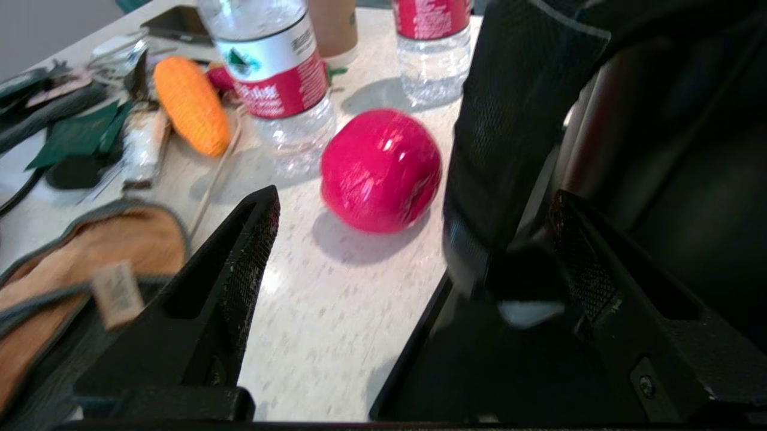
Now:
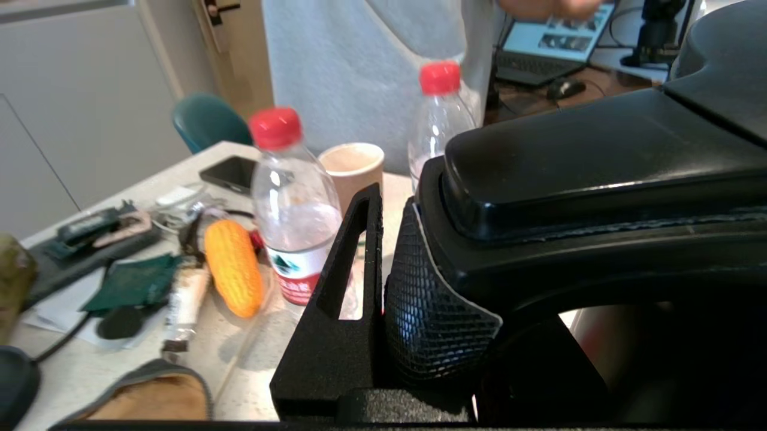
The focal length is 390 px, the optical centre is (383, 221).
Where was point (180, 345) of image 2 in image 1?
[143, 184]
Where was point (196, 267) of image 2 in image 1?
[149, 111]
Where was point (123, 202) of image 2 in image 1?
[54, 62]
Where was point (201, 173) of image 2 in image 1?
[142, 26]
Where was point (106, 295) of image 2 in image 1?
[52, 151]
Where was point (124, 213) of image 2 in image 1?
[58, 74]
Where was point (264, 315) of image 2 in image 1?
[234, 154]
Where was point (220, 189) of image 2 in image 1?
[168, 41]
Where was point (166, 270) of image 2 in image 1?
[115, 119]
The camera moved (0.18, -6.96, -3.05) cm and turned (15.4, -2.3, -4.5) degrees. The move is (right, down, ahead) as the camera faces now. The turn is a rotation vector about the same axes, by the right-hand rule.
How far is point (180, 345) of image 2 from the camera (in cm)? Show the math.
Match in image 1: (143, 184)
Lens distortion: small
Without the rotation = (143, 184) rotated by (-15.4, 2.3, 4.5) degrees = (163, 271)
Parallax in y = 271 − 345 = -74 px
Pixels from centre = 271 − 221 = 50 px
Depth = (focal length × move down − pixels from centre × move ahead) / parallax = (390 × (-6.96) − 50 × (-3.05)) / (-74) = (-2714.4 − (-152.5)) / (-74) = -2561.9 / (-74) = 34.6 cm
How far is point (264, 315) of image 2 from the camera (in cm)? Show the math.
Match in image 1: (234, 154)
Lens distortion: small
Without the rotation = (234, 154) rotated by (-15.4, 2.3, 4.5) degrees = (255, 249)
Parallax in y = 249 − 315 = -66 px
Pixels from centre = 249 − 221 = 28 px
Depth = (focal length × move down − pixels from centre × move ahead) / parallax = (390 × (-6.96) − 28 × (-3.05)) / (-66) = (-2714.4 − (-85.4)) / (-66) = -2629 / (-66) = 39.8 cm
